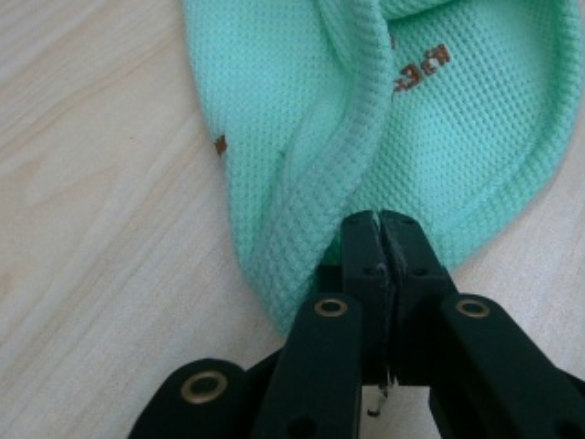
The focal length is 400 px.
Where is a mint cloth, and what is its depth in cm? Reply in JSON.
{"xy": [388, 105], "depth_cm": 9.9}
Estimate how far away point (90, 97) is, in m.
0.133
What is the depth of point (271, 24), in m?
0.122
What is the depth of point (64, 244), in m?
0.116
